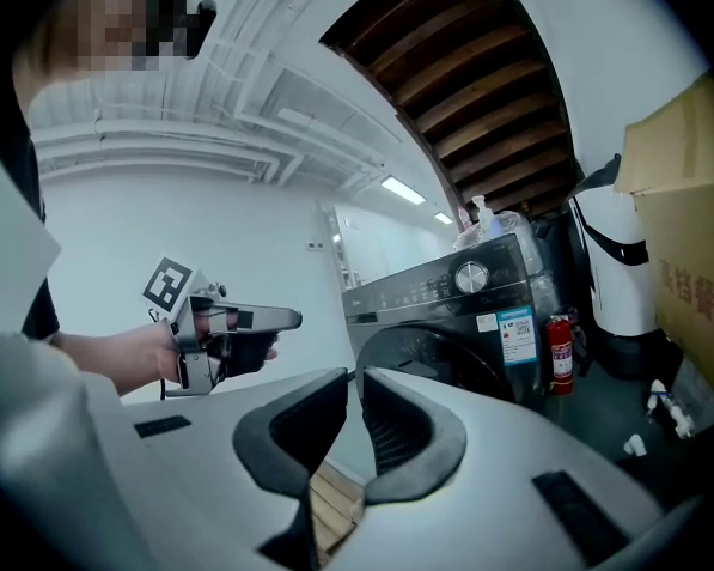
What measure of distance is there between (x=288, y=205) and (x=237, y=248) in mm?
754

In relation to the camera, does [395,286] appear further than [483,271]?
Yes

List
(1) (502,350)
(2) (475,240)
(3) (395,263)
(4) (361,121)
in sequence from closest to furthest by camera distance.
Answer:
(1) (502,350)
(2) (475,240)
(4) (361,121)
(3) (395,263)

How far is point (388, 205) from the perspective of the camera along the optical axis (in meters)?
3.22

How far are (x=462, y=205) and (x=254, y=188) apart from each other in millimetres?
2092

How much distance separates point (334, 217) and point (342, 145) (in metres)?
0.82

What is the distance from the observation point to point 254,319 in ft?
0.60

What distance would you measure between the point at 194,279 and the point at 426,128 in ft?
5.43

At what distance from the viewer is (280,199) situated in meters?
1.71

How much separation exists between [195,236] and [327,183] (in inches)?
67.69

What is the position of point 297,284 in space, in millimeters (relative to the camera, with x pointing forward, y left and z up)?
(1666, 568, 9)

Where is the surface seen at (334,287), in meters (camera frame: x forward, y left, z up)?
(1.955, 0.248, -0.027)

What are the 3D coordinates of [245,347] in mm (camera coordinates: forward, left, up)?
(209, 145, -82)

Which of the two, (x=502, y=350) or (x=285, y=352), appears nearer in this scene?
(x=502, y=350)

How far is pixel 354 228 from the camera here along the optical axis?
2.27 m

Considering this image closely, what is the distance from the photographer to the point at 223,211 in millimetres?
1292

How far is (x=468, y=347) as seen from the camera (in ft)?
1.12

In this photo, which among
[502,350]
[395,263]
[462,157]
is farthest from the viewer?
[395,263]

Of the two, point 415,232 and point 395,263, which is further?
point 415,232

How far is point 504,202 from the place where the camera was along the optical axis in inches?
56.19

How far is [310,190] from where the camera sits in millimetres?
2019

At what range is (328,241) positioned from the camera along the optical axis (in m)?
2.05

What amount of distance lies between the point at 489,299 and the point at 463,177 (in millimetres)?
1578
